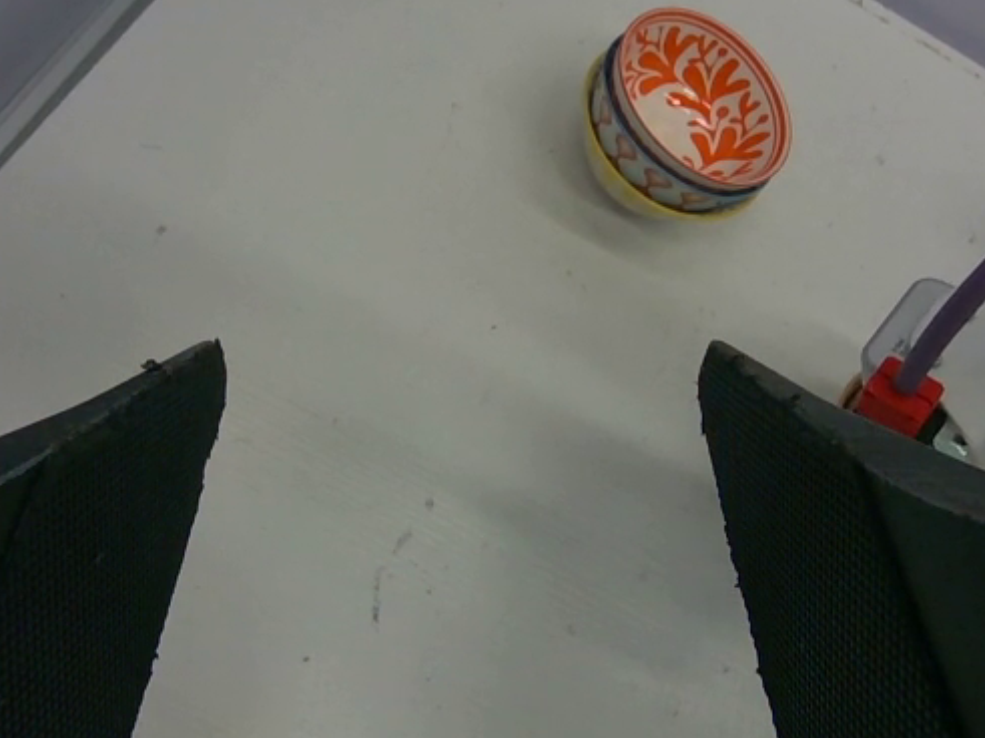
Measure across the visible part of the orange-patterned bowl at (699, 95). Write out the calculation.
True size ~ 11.4 cm
Edge pixels: (628, 27), (775, 173)
Size in the image = sqrt((775 - 628)**2 + (173 - 27)**2) = 207 px
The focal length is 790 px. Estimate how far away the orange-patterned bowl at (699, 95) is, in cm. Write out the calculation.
Depth = focal length * true size / size in the image = 790 * 11.4 / 207 = 43.5 cm
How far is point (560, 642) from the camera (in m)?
0.38
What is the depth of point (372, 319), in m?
0.41
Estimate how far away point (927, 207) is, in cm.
57.1
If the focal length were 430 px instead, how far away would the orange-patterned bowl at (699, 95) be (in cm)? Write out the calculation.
Depth = focal length * true size / size in the image = 430 * 11.4 / 207 = 23.7 cm
